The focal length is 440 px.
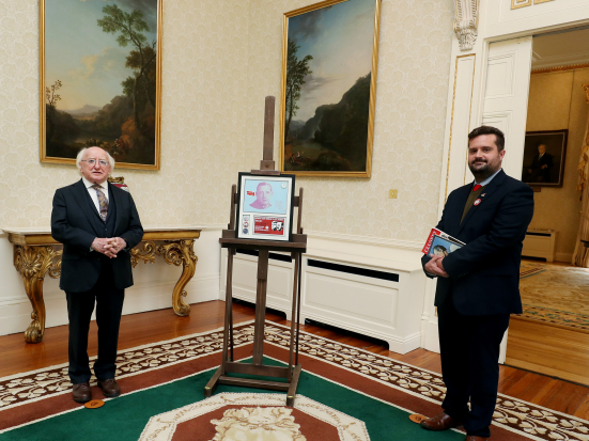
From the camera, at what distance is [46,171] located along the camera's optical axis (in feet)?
13.8

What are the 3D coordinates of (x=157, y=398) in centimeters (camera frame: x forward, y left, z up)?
(286, 91, -118)

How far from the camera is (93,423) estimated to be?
98.9 inches

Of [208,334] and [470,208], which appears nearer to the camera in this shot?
[470,208]

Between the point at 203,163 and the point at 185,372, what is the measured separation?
294 cm

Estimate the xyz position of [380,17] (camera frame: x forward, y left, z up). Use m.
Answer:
(4.72, -0.89, 2.13)

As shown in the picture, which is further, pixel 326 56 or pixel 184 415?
pixel 326 56

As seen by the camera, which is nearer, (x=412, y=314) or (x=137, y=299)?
(x=412, y=314)

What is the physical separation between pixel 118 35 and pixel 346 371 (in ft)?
13.3

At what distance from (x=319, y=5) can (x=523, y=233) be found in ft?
12.8

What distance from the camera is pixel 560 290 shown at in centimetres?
711

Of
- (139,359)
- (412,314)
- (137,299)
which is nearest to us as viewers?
(139,359)

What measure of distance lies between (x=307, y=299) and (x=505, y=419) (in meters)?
2.26

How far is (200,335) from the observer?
13.8 ft

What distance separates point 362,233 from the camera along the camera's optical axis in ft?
16.2

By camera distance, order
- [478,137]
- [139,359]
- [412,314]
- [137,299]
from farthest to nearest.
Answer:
[137,299], [412,314], [139,359], [478,137]

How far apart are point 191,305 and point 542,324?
4128mm

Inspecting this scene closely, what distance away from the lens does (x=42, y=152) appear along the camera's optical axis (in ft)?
13.5

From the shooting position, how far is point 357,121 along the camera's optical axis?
4909mm

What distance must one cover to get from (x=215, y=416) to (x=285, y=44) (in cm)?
445

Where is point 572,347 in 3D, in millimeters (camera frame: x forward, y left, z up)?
(4415, -2711, -1247)

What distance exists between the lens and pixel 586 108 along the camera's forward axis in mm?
10193

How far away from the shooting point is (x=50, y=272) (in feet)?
12.9
